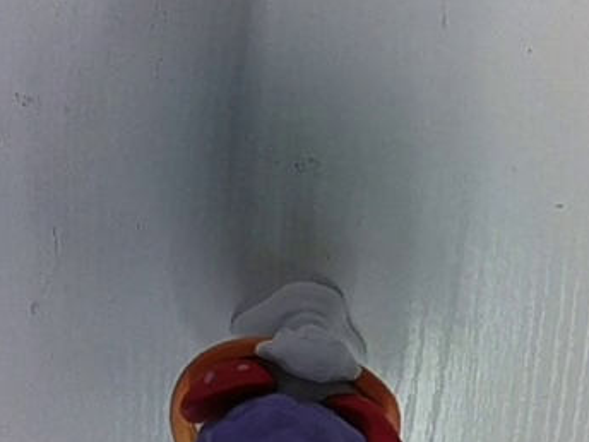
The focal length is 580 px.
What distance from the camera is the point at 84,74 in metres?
0.164

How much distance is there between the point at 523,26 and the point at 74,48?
5.28 inches

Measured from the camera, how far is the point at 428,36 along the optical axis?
6.26 inches

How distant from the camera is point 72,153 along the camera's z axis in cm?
16.6

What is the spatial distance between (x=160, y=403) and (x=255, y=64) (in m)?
0.106

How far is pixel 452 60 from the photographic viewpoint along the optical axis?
0.523 feet

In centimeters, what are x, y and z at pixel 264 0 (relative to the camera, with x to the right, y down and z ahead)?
(-0.9, -6.3, 16.0)

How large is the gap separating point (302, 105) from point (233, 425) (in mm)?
92

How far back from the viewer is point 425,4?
15.8cm

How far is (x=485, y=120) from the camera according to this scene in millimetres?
161

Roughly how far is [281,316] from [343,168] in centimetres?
4.5

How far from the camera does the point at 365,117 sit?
6.38 inches

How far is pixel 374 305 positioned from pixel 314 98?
2.44 inches

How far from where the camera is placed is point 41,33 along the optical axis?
163 mm

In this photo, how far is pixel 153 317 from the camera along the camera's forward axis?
170 mm

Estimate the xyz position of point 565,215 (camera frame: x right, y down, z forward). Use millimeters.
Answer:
(81, -2, 162)

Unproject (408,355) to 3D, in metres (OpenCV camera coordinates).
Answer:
(0.034, 0.040, 0.168)

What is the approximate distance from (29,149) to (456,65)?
0.426ft
